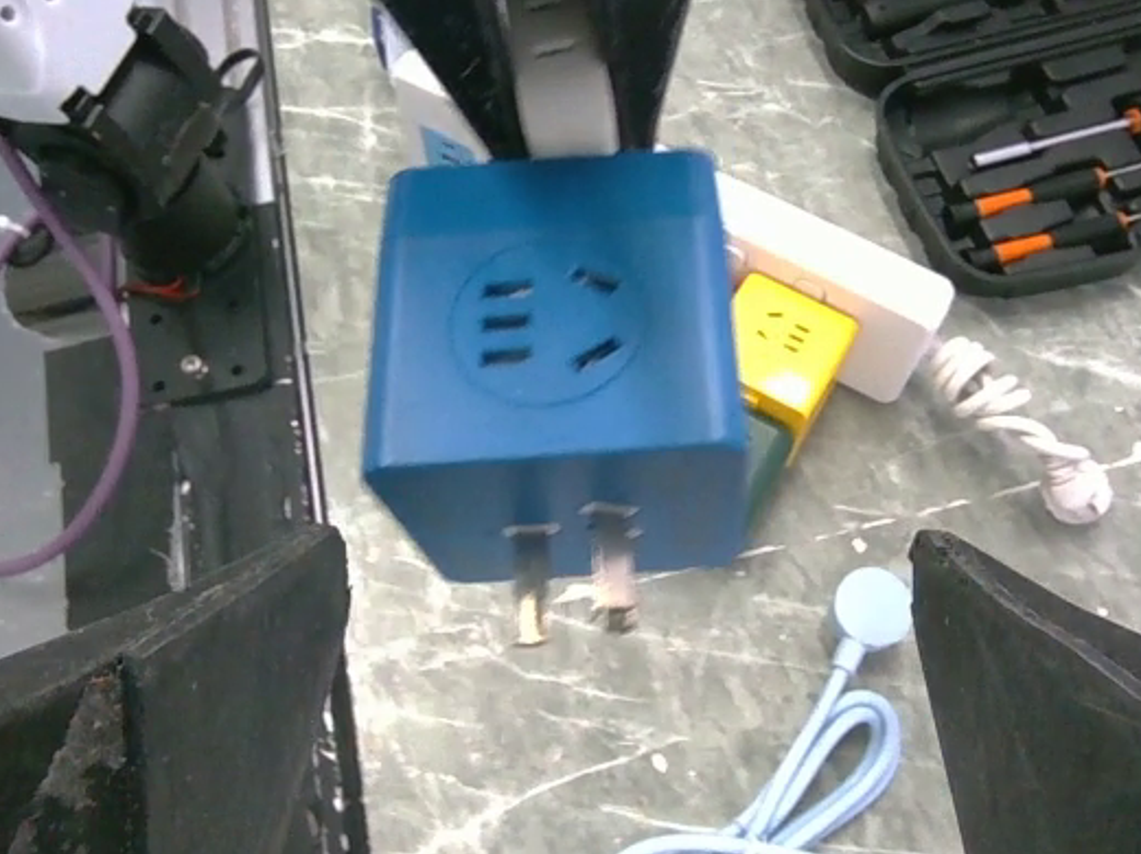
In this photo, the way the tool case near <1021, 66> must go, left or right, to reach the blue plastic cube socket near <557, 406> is left.
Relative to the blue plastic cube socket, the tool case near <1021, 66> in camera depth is farther.
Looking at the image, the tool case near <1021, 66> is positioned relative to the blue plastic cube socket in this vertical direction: up.
